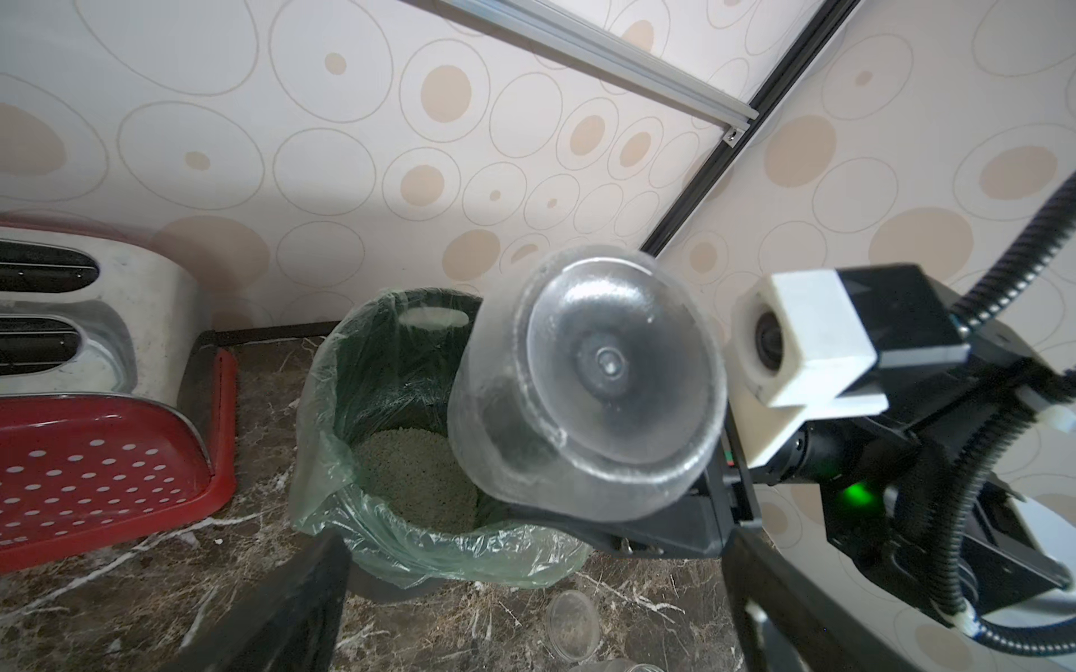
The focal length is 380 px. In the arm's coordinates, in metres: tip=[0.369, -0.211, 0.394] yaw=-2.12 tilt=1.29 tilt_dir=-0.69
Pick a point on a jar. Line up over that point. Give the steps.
Jar: at (588, 384)
Spot straight below the gripper: below the image
Offset right in the image ≈ 0.001 m
Offset up in the image ≈ 0.027 m
Image right, in the arm's axes = (cos(yaw), sin(yaw)) = (cos(-2.12), sin(-2.12)) = (-0.522, -0.853)
Image up, in the arm's axes = (-sin(yaw), cos(yaw)) = (0.853, -0.522)
Move = offset right × image right + offset up × image up = 0.001 × (-0.522, -0.853) + 0.027 × (0.853, -0.522) = (0.023, -0.015) m
Goal = tip + move = (0.369, -0.211) + (0.023, -0.015) = (0.392, -0.226) m
Length of the move = √(0.023² + (-0.015)²) = 0.027 m
Lined up before moving (within 0.02 m)? 0.027 ≥ 0.02, so no
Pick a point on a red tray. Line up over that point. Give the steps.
Red tray: at (105, 466)
Spot straight below the gripper: below the image
Offset right in the image ≈ -0.210 m
Offset up in the image ≈ 0.093 m
Image right, in the arm's axes = (cos(yaw), sin(yaw)) = (cos(-2.12), sin(-2.12)) = (-0.522, -0.853)
Image up, in the arm's axes = (-sin(yaw), cos(yaw)) = (0.853, -0.522)
Move = offset right × image right + offset up × image up = -0.210 × (-0.522, -0.853) + 0.093 × (0.853, -0.522) = (0.189, 0.131) m
Goal = tip + move = (0.369, -0.211) + (0.189, 0.131) = (0.558, -0.080) m
Length of the move = √(0.189² + 0.131²) = 0.230 m
Lined up before moving (within 0.02 m)? 0.230 ≥ 0.02, so no
